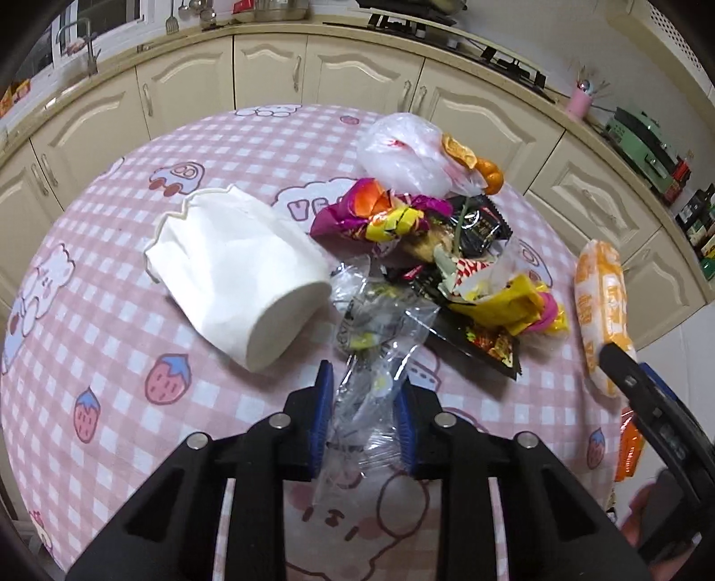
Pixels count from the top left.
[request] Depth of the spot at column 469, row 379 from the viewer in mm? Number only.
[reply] 137
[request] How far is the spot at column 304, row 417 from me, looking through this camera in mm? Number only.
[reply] 82
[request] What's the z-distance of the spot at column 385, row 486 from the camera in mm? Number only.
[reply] 104
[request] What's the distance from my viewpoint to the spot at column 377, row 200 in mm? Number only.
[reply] 137
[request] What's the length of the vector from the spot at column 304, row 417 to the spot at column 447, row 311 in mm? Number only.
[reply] 88
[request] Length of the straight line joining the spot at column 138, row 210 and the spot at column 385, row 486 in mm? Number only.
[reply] 252
